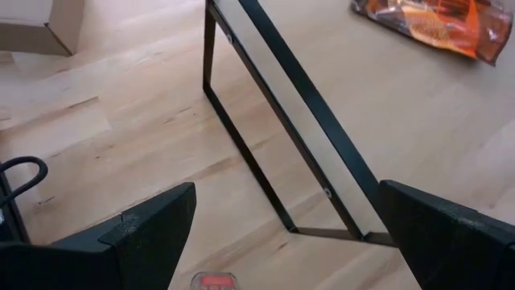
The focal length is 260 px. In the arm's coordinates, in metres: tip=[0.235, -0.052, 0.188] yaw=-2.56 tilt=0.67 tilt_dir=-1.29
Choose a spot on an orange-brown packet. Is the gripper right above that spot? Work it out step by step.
Orange-brown packet: at (463, 26)
Going straight down, the gripper lands at: (228, 212)
Error right in the picture ≈ 0.162 m
Error up in the picture ≈ 0.137 m
Picture right, in the arm's axes = (cos(yaw), sin(yaw)) = (cos(-2.56), sin(-2.56)) = (-0.836, -0.549)
Picture up, in the arm's axes = (-sin(yaw), cos(yaw)) = (0.549, -0.836)
Move = error right * picture right + error up * picture up = 0.162 * (-0.836, -0.549) + 0.137 * (0.549, -0.836) = (-0.060, -0.203) m
Goal = tip + move = (0.235, -0.052) + (-0.060, -0.203) = (0.175, -0.255) m
Length of the move = sqrt((-0.060)^2 + (-0.203)^2) = 0.212 m
Lined up (within 0.02 m)? 0.212 >= 0.02, so no
